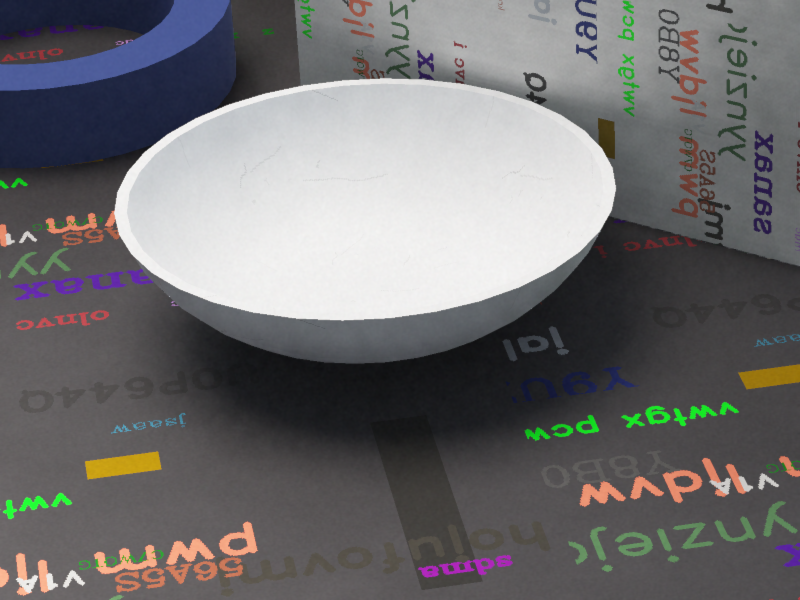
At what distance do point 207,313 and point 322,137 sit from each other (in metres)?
0.10

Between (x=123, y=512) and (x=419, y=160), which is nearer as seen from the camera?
(x=123, y=512)

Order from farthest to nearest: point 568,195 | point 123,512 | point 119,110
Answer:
point 119,110
point 568,195
point 123,512

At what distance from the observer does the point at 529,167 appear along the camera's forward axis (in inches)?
29.62

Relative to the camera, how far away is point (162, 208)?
29.05 inches

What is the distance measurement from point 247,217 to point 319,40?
0.06 metres

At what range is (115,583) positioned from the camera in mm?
637

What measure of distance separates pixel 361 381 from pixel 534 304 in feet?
0.15

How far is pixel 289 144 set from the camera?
2.519 feet

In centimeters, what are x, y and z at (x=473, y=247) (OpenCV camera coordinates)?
(1.9, -1.3, 74.8)

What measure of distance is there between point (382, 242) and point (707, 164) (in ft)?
0.28

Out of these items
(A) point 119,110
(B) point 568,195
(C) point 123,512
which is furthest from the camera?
(A) point 119,110

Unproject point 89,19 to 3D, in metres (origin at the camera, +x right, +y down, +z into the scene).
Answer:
(-0.094, -0.085, 0.884)

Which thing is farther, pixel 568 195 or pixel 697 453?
pixel 568 195

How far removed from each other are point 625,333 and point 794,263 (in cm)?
5.3

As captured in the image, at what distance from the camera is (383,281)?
0.74 m

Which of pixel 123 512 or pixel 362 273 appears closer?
pixel 123 512

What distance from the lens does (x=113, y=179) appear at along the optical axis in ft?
2.62

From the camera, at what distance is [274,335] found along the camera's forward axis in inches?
26.73

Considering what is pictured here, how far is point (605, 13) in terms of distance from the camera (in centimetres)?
73.6

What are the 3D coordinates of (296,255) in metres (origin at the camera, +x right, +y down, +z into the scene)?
(-0.027, -0.011, 0.749)

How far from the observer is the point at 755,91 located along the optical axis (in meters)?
0.72

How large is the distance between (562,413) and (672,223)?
3.50 inches
